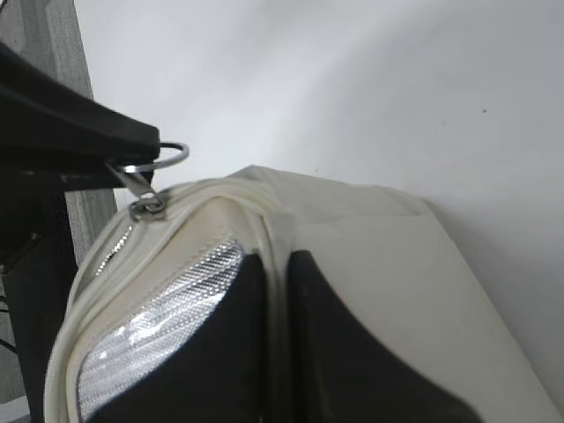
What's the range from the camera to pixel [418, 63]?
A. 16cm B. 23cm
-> B
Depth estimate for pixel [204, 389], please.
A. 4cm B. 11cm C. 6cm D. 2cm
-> C
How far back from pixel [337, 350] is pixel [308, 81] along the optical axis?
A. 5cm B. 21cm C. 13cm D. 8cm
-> B
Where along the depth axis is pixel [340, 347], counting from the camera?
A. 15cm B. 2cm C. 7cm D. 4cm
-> C
